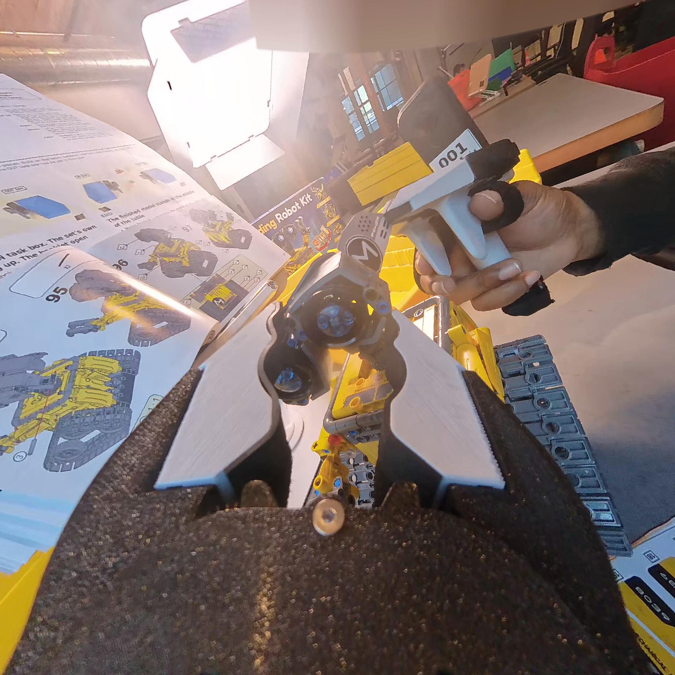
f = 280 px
Question: Would you say the point at <373, 306> is behind the point at <479, 399>, depth-wise, from the camera's view? Reply YES or NO.
Answer: YES

Question: Which is closer to where the photo was taken from, the point at <68, 367> or the point at <300, 219>?
Answer: point at <68, 367>

Question: What is the distance between the camera and the point at <674, 92>, in centimetres? Round it. Digits only.
Answer: 66

Question: How far would I have to move to get from the point at <373, 306> to the point at <508, 238> in a straight line, in centimetres? Round it. Digits only.
Answer: 17

Question: Estimate the camera's range to the point at <508, 238>. Give it in centimetres. Round it. Digits only.
Answer: 22

